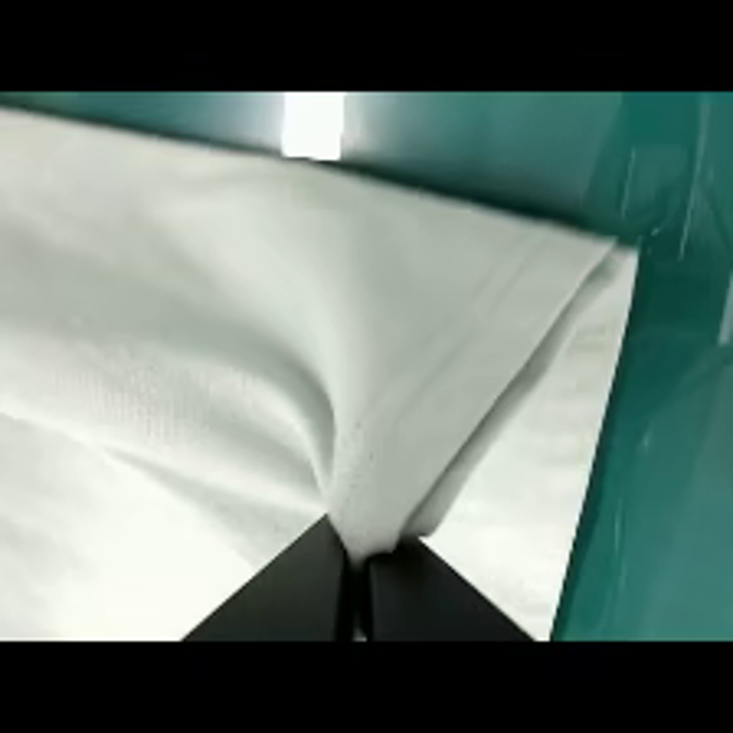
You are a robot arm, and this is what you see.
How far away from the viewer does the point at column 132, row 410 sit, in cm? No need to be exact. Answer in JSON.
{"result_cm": 27}
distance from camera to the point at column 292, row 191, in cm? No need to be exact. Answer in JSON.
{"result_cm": 23}
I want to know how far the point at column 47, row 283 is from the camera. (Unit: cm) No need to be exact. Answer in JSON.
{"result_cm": 27}
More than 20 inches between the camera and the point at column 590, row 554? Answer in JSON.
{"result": false}
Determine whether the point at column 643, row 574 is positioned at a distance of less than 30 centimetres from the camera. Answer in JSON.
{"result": true}
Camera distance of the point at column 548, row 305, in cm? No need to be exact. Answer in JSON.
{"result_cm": 22}
